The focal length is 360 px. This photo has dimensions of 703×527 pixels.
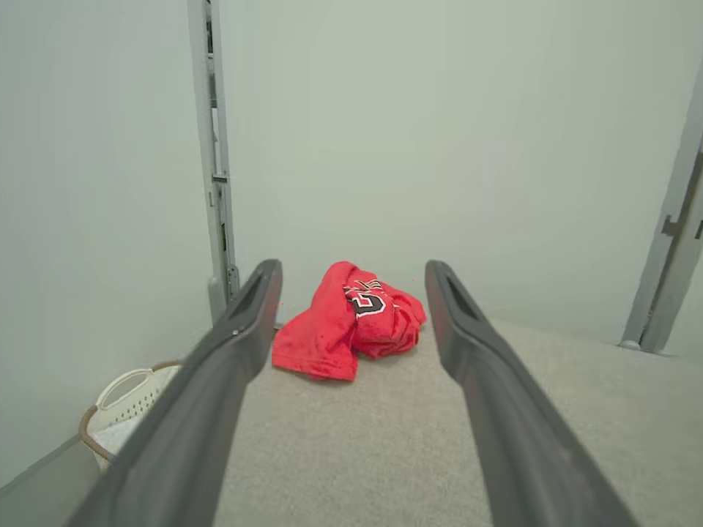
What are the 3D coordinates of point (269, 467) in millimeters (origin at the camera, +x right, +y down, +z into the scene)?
(-68, 170, 296)

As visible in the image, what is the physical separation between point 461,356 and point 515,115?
716 millimetres

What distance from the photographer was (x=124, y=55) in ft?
1.974

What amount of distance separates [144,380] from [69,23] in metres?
0.670

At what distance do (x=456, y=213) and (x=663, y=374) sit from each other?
450 millimetres

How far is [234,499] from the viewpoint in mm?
272

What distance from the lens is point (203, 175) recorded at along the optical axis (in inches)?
32.86

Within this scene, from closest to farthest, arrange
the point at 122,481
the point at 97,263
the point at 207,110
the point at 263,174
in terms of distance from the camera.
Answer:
the point at 122,481 → the point at 97,263 → the point at 207,110 → the point at 263,174

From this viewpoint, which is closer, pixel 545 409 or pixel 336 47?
pixel 545 409

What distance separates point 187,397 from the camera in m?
0.065

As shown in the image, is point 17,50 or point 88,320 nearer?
point 17,50

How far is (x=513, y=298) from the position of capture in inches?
30.72

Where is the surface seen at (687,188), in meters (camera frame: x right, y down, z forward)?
(0.592, -0.132, 0.611)

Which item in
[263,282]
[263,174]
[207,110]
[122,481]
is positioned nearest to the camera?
[122,481]

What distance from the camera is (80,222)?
58.9 cm

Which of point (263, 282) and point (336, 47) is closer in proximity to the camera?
point (263, 282)

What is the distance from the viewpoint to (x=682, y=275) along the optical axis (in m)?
0.652

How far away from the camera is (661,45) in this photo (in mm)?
550

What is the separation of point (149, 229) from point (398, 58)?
62.2 centimetres

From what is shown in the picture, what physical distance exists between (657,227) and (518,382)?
0.779m

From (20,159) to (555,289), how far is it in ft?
3.168

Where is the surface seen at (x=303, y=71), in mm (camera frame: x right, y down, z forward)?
(-108, -439, 786)

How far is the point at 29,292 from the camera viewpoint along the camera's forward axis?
1.745 feet
